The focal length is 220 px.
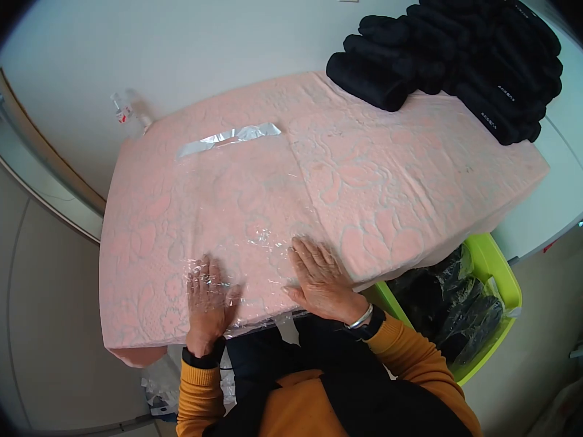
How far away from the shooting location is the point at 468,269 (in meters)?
0.65

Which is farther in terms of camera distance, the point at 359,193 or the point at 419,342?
the point at 359,193

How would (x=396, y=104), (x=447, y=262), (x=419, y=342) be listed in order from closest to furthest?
(x=419, y=342)
(x=396, y=104)
(x=447, y=262)

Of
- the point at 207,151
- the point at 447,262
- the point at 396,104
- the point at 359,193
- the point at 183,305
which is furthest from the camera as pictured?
the point at 447,262

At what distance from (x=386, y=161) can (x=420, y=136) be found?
0.18 m

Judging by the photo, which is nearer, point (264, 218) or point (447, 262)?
point (264, 218)

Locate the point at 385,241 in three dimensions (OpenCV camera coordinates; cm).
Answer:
(18.5, 4.4, 41.0)

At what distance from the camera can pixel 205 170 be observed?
0.51m

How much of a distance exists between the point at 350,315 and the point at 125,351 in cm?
52.2

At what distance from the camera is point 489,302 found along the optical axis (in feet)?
1.77

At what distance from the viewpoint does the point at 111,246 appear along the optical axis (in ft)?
1.50

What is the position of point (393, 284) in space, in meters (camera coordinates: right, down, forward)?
(0.330, 0.209, 0.648)

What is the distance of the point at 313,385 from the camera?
26.9 cm

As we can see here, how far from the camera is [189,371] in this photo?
0.938 ft

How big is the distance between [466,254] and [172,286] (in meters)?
0.96

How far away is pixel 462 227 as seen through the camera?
16.00 inches

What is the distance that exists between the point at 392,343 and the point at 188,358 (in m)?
0.34

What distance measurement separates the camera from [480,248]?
0.72 meters

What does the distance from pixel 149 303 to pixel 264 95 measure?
713 mm

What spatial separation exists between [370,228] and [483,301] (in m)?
0.64

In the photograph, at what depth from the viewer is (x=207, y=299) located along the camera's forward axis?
0.35 meters

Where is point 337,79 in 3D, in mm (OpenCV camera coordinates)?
(156, -477, 645)

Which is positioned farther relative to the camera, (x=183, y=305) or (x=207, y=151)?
(x=207, y=151)
